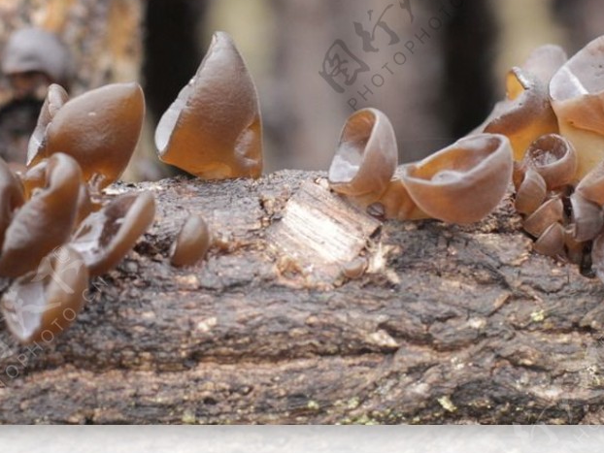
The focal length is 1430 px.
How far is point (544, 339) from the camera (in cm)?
51.1
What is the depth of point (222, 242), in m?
0.506
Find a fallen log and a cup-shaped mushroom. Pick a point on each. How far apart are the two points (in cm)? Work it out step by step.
Fallen log: at (272, 326), depth: about 50.1 cm
Cup-shaped mushroom: at (215, 119), depth: about 50.0 cm
Gap in the image plane: about 7.6 cm
Depth gap = 50.1 - 50.0 = 0.1 cm
Straight-line distance = sqrt(gap in the image plane^2 + depth gap^2) = sqrt(7.6^2 + 0.1^2) = 7.6 cm
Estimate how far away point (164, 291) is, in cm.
49.9
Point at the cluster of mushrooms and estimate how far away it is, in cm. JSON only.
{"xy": [559, 160], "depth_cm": 50.6}
